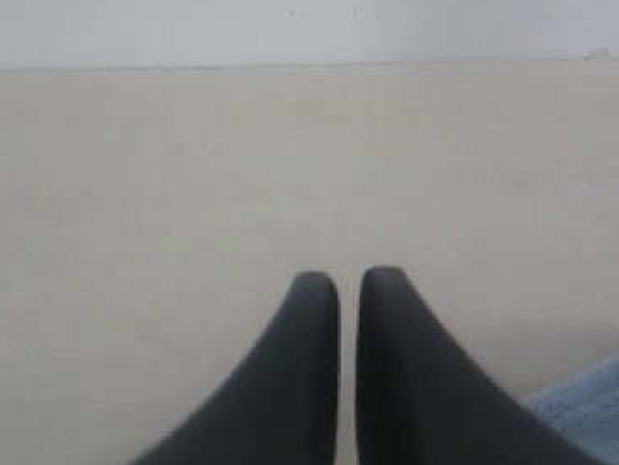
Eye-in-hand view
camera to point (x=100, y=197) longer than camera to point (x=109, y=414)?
yep
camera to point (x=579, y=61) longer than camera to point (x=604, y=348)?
yep
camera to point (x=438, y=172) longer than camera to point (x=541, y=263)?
yep
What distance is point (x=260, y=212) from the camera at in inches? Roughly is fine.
20in
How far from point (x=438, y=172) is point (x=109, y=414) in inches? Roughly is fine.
11in
